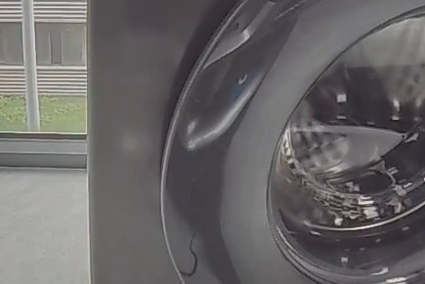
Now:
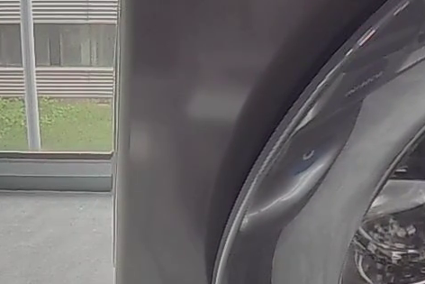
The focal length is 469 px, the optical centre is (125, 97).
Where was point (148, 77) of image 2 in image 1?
[109, 28]
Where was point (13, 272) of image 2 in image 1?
[11, 238]
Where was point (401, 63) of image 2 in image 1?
[294, 14]
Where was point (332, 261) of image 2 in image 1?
[260, 180]
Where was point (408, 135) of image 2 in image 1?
[311, 74]
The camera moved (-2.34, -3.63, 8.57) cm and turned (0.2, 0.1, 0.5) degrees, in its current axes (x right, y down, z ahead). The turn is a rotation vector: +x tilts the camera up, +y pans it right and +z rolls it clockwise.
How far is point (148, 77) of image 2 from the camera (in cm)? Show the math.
Match in image 1: (109, 28)
Lens distortion: small
With the camera's turn undone = (109, 28) rotated by (-0.2, -0.1, -0.5) degrees = (108, 30)
Parallax in y = 30 - 77 = -47 px
Pixels from centre = 30 - 97 = -67 px
Depth = (focal length * move down - pixels from centre * move ahead) / parallax = (469 * (-3.63) - (-67) * 8.57) / (-47) = (-1702.47 - (-574.19)) / (-47) = -1128.28 / (-47) = 24.0 cm
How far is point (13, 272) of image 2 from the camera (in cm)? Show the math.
Match in image 1: (11, 238)
Lens distortion: too large to triangulate
Estimated depth ≈ 85.3 cm
